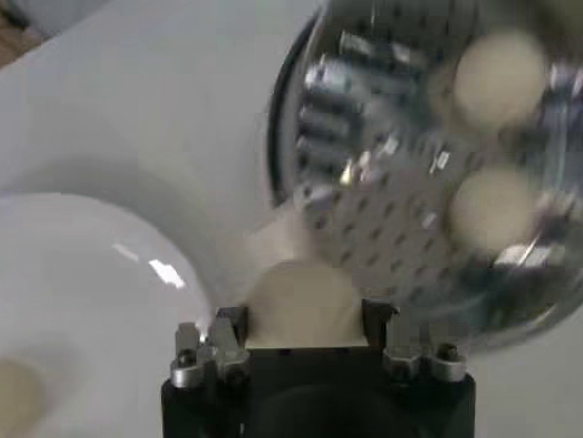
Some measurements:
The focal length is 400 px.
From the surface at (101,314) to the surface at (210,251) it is 5 inches.
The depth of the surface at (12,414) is 16 inches.
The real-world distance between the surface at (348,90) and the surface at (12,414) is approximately 18 inches.
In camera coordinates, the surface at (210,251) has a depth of 18 inches.
